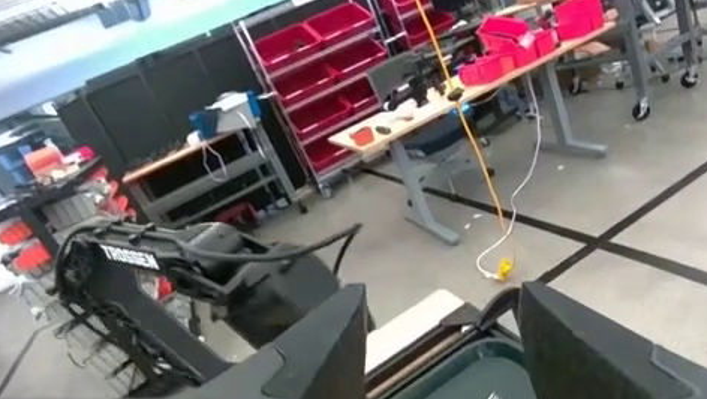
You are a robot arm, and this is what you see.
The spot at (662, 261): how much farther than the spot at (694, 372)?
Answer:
~1.91m
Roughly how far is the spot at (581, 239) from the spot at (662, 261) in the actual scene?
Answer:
~0.46m
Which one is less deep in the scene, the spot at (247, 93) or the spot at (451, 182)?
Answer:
the spot at (451, 182)
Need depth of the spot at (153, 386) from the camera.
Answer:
~2.58m
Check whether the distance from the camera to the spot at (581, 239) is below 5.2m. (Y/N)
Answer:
Y
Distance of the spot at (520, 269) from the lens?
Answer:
~2.38m
